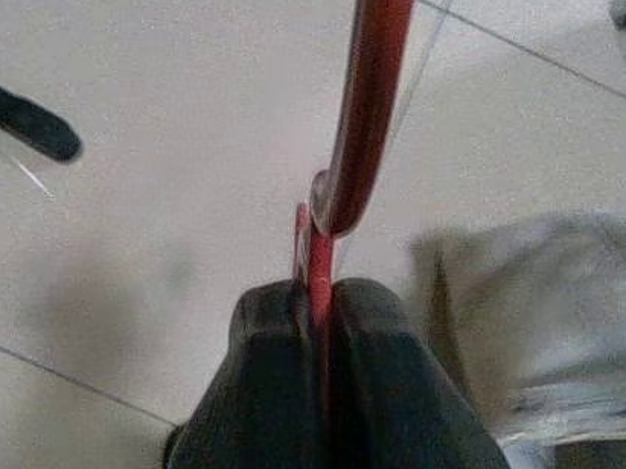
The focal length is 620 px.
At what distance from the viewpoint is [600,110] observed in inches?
29.33

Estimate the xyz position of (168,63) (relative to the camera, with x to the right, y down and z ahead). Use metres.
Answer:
(-0.158, -0.187, 0.667)

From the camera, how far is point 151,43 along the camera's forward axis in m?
0.668

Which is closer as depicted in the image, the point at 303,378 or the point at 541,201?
the point at 303,378

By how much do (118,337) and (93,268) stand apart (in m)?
0.075

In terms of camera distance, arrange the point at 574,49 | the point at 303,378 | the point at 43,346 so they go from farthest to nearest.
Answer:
the point at 574,49 → the point at 43,346 → the point at 303,378

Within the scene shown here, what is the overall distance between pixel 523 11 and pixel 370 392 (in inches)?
30.51

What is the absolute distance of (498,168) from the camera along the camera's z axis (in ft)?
2.332

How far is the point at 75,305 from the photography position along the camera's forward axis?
61.0 centimetres

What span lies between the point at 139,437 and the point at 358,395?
1.996 feet

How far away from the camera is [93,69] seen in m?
0.652

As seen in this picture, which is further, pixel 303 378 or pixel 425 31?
pixel 425 31

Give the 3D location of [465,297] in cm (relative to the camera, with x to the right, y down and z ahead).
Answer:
(15.2, 6.4, 63.1)

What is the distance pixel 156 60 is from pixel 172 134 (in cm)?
8.7

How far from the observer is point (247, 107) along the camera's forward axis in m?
0.673

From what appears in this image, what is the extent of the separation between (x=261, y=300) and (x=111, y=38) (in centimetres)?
65.5

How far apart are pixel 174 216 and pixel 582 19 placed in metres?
0.535

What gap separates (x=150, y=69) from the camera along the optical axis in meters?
0.662

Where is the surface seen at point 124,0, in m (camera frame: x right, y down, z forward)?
(-0.209, -0.258, 0.672)

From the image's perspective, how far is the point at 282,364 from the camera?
0.069 metres

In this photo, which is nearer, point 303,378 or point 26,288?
point 303,378

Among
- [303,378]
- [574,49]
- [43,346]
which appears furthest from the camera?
[574,49]

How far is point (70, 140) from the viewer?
0.631 meters
